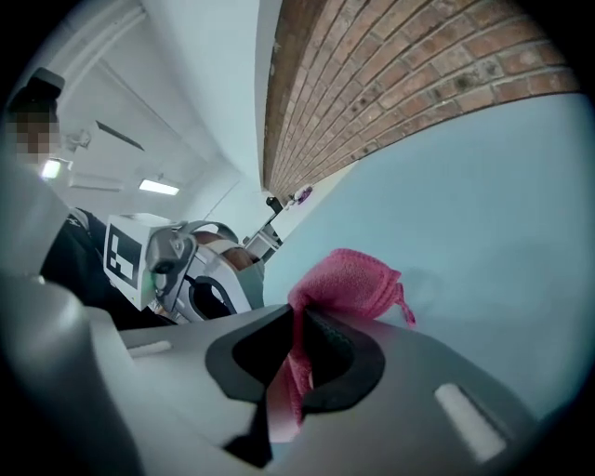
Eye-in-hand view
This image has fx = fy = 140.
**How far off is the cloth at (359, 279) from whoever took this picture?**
The depth is 9.8cm.

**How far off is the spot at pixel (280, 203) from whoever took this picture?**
The depth is 309.4cm.

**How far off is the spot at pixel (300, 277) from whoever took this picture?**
The depth is 32.5cm.

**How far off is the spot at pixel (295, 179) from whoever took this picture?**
The depth is 164.8cm.

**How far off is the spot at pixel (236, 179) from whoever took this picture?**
The depth is 327.5cm.

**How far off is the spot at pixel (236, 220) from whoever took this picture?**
The depth is 346.1cm.

